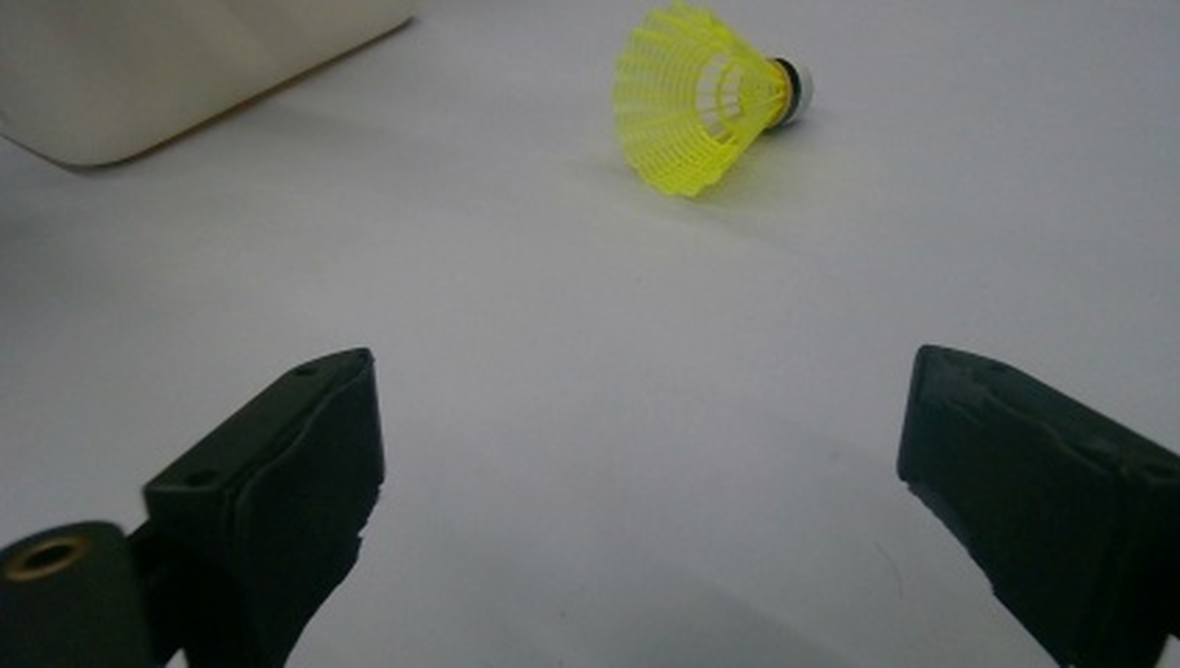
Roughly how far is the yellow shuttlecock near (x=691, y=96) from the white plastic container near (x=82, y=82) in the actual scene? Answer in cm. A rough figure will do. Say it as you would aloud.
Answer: Twenty-seven centimetres.
